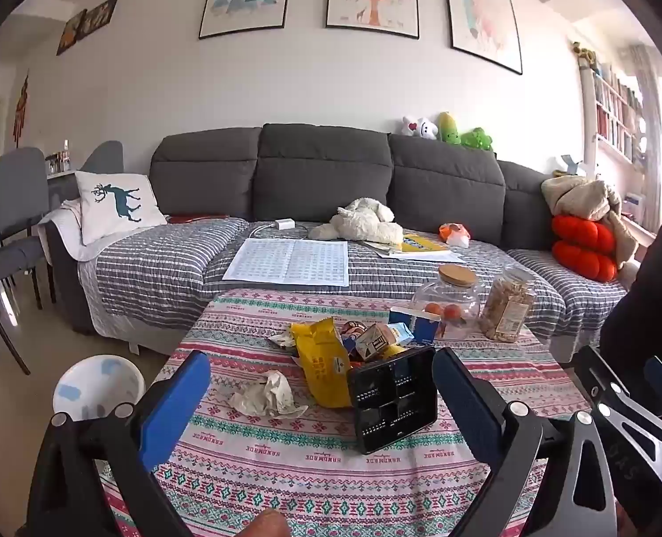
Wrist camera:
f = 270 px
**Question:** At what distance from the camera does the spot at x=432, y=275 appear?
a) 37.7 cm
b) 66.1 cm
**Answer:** b)

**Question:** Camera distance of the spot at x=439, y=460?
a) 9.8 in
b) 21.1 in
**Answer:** a)

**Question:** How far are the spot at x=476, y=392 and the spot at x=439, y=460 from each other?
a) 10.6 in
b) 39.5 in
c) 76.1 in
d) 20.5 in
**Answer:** a)

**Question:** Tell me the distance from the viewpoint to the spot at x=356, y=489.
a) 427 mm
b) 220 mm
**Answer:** b)

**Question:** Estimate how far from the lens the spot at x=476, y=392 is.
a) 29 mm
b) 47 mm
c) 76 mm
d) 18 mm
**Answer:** c)

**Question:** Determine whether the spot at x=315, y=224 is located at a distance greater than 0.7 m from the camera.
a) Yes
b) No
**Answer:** a)

